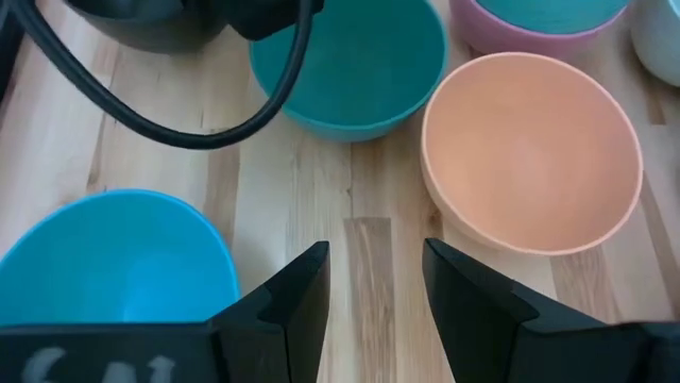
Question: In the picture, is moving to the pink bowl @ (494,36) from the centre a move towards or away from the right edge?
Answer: Towards.

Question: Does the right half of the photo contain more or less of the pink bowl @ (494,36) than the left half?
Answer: More.

